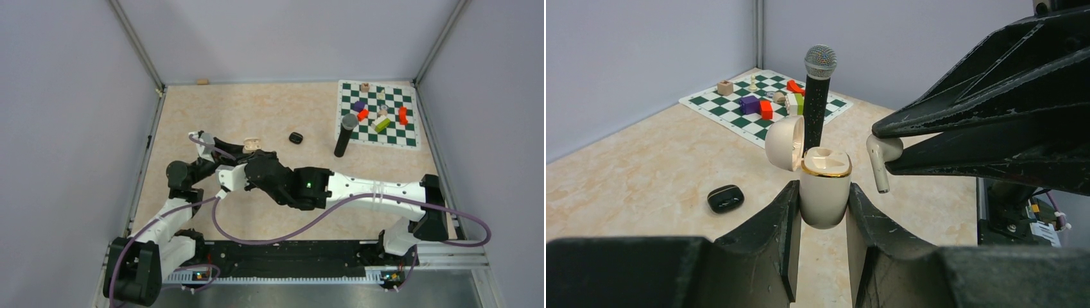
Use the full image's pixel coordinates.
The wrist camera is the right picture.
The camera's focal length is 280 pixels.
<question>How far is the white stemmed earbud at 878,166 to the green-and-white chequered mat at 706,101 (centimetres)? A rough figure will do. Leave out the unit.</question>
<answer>67</answer>
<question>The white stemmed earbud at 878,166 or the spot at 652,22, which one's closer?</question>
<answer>white stemmed earbud at 878,166</answer>
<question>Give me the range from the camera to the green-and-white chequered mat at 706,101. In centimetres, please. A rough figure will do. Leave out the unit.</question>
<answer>70</answer>
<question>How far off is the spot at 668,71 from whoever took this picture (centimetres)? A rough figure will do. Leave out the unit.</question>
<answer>65</answer>
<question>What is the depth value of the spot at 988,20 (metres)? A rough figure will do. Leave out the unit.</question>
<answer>0.64</answer>
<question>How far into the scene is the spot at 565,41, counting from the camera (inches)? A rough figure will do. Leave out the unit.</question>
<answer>18</answer>
